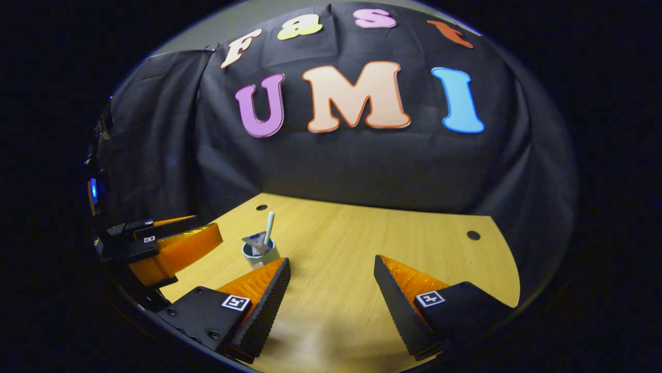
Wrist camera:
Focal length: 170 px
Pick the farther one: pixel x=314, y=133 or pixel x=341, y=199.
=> Pixel x=341, y=199
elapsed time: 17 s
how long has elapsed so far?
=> 17 s
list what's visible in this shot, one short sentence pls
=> There are black and orange gripper fingers, a small cup with items in it, a wooden table, a black curtain and colourful letters.
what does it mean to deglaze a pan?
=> Loosening browned bits with liquid
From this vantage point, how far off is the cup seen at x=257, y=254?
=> About 284mm
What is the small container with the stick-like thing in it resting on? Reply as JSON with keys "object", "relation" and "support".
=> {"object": "small container", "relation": "on", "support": "wooden table"}
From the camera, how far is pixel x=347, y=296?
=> About 308mm
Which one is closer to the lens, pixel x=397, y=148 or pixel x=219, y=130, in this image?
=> Pixel x=397, y=148
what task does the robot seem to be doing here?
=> Probably reaching for the cup or its contents
